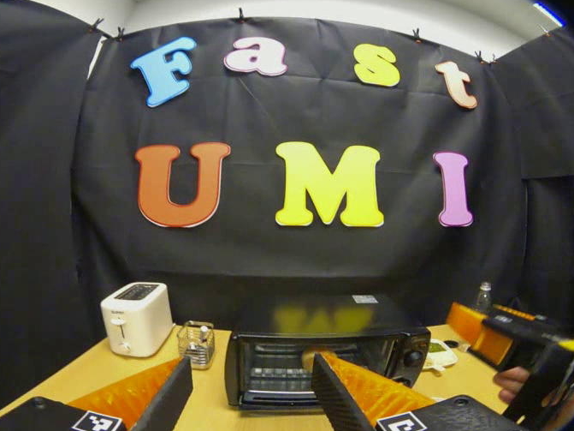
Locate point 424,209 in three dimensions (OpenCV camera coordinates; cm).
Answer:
(44.7, -3.1, 80.8)

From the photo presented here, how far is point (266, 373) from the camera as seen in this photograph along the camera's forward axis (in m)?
0.428

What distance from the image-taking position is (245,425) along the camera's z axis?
0.315 meters

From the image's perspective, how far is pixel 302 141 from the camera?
32.32 inches

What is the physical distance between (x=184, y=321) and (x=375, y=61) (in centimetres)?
127.2

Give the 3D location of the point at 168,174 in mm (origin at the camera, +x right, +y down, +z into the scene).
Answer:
(-352, -147, 759)

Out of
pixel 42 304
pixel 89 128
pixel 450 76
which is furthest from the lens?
pixel 450 76

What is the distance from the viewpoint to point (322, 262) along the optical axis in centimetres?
77.2

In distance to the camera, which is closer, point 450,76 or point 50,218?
point 50,218

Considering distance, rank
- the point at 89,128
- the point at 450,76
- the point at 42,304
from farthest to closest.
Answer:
1. the point at 450,76
2. the point at 89,128
3. the point at 42,304

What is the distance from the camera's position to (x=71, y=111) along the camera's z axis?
24.65 inches

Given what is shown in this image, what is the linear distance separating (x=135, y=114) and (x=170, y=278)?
0.642 meters

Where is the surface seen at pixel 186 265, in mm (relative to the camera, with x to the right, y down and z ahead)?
(-288, 160, 738)

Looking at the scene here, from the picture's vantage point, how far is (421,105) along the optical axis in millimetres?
852

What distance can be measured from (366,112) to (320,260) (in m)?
0.578

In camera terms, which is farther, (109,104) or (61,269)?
(109,104)

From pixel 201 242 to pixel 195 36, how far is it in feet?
3.023

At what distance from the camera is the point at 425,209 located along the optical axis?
0.808 meters

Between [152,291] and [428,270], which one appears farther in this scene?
[428,270]

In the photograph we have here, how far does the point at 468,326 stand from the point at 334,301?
1.280ft

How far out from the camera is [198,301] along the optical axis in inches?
28.84

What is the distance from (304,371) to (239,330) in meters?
0.197

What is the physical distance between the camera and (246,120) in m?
0.812
